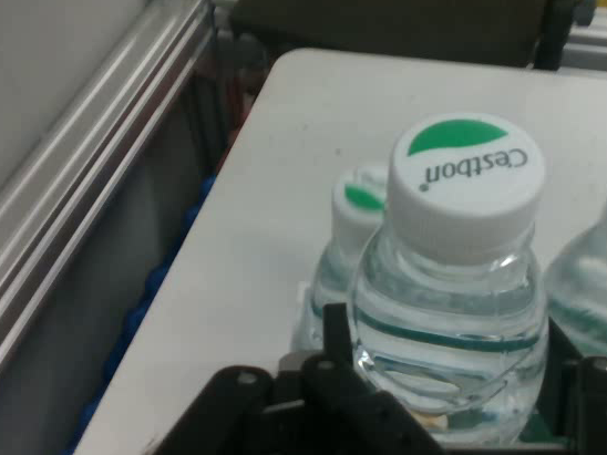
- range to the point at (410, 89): 59.7 cm
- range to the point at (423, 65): 61.8 cm
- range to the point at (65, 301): 68.6 cm
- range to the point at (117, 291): 79.1 cm
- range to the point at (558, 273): 27.6 cm
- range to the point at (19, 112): 60.7 cm
